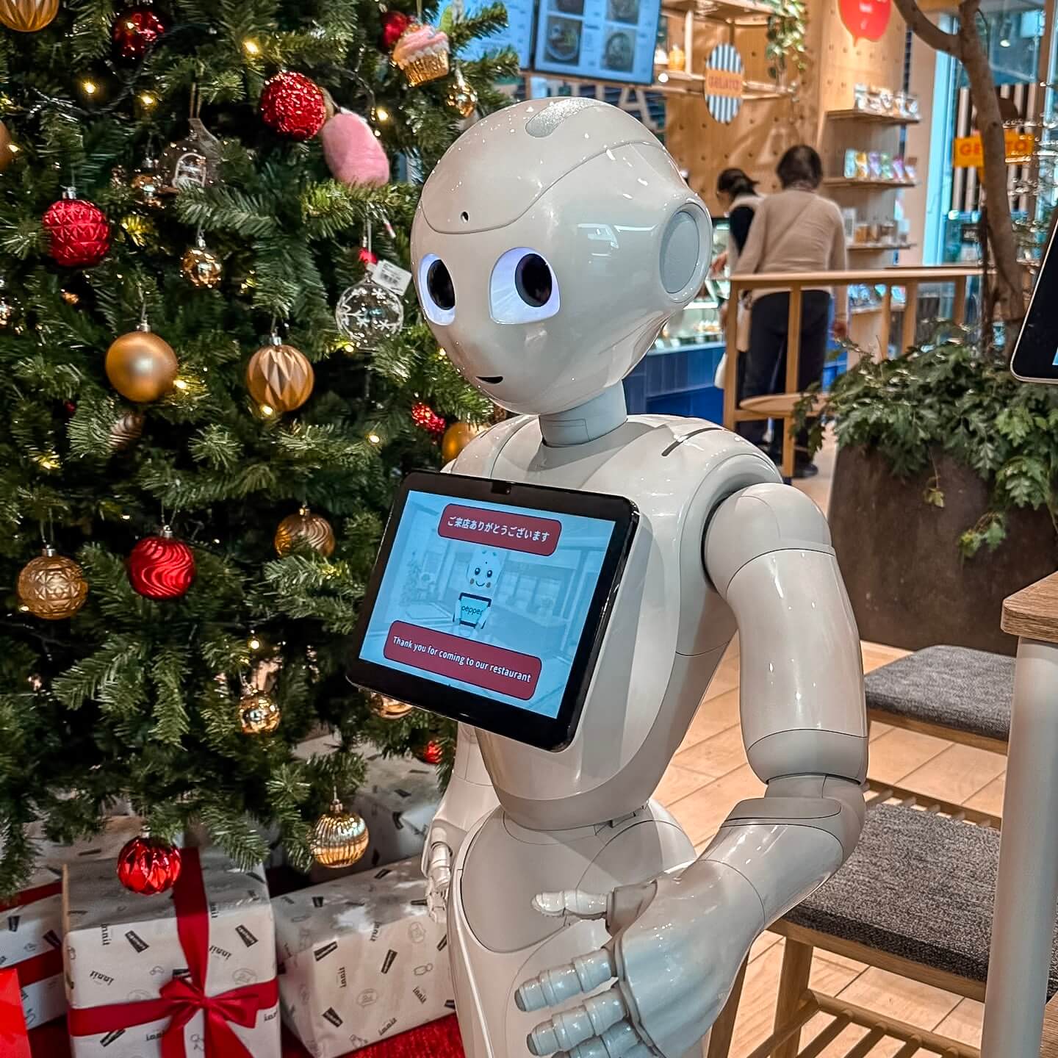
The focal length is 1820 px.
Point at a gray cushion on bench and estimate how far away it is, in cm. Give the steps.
Location: (947, 689)
Endpoints: (863, 682), (1012, 695)
Size in the image = √((1012 - 863)² + (695 - 682)²) = 150 px
Actual size ≈ 28.0 cm
Distance = focal length · actual size / size in the image = 1820 · 28.0 / 150 = 339.7 cm
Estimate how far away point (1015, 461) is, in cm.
506.7
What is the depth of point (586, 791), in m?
2.378
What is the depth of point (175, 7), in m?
3.180
